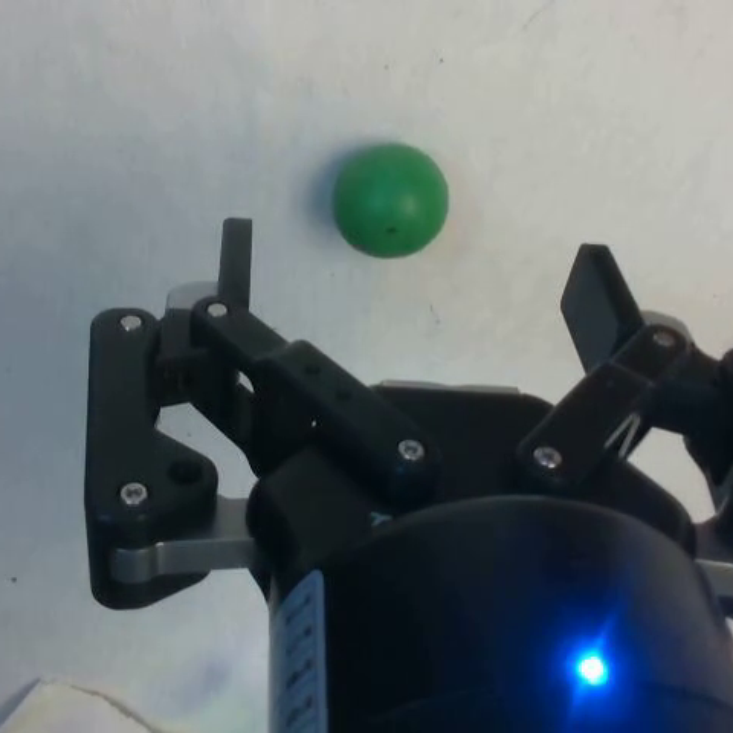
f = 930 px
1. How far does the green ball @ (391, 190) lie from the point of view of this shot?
338 millimeters
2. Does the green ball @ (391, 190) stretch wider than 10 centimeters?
nope
